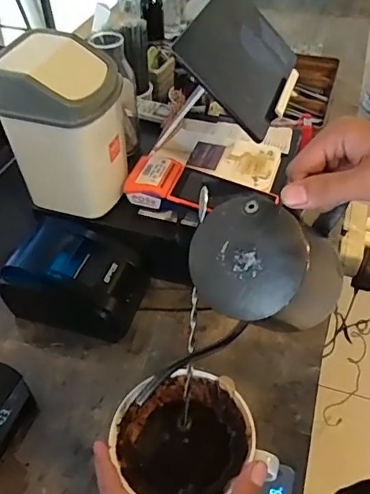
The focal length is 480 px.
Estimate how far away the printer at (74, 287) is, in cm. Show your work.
Edges: (12, 253), (136, 312)
True size ≈ 20.2 cm
Apparent size = √((136 - 12)² + (312 - 253)²) = 137 px
Depth = focal length · true size / apparent size = 480 · 20.2 / 137 = 70.8 cm
